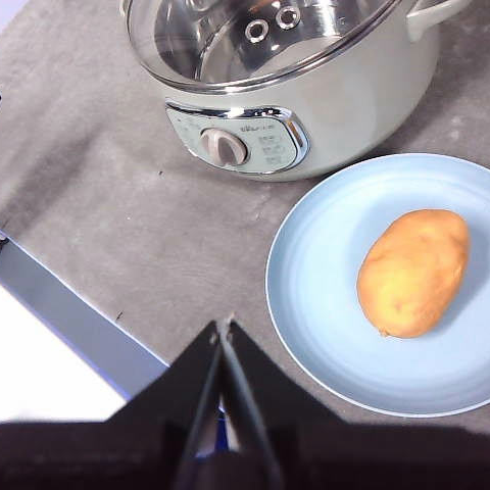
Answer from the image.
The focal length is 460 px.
Which of the potato or the lid could a straight wire from the camera reach using the shorter length?
=> The potato.
Which side of the potato, right or left in the camera view, faces away from the lid?
=> Right.
In a photo editor, should I drag the potato right or left to bring it horizontally closer to the lid?
=> Left.
Consider two claims. First: the lid is farther from the lens than the potato. Second: the potato is farther from the lens than the lid. Which one is correct, the first claim or the second claim?
=> The first claim.
With y measured downward from the top of the image, whose center has the higher y number, the potato or the lid?
=> The potato.
Because of the plate at (446,372), which side of the frame is the risky lane, left or right?
=> Right.
